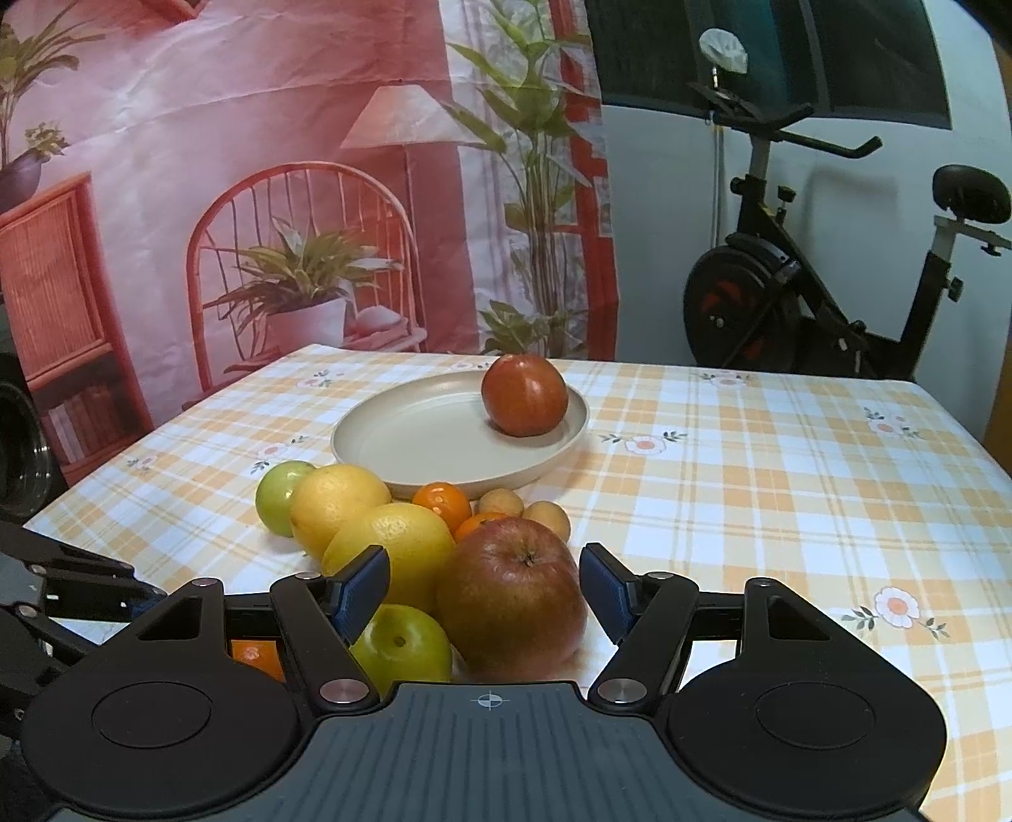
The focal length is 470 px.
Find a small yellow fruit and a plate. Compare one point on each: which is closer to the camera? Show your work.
Small yellow fruit: at (332, 495), depth ≈ 23.9 cm
Plate: at (419, 432), depth ≈ 39.1 cm
Comparison: 23.9 < 39.1
Closer to the camera: small yellow fruit
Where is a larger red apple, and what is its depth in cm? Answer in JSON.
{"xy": [511, 606], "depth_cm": 15.9}
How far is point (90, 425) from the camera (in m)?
0.58
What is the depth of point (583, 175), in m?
0.91
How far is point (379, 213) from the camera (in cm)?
73.9
